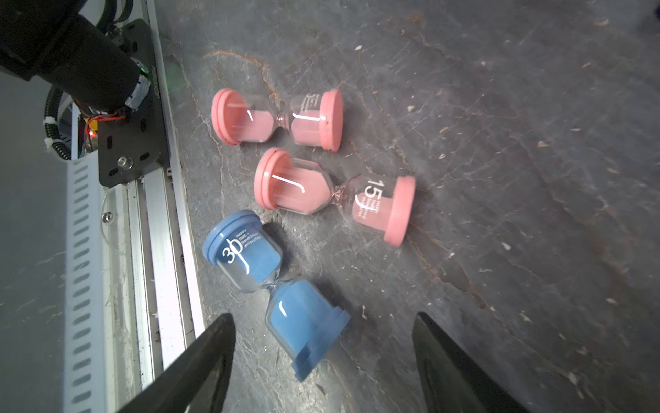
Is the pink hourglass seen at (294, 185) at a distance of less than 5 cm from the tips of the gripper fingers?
no
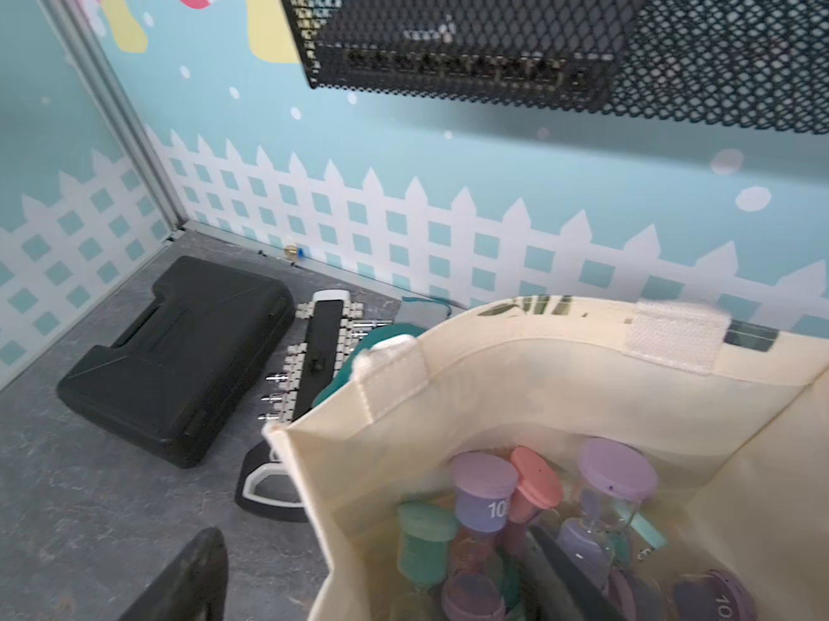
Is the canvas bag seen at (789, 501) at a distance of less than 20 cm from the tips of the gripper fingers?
no
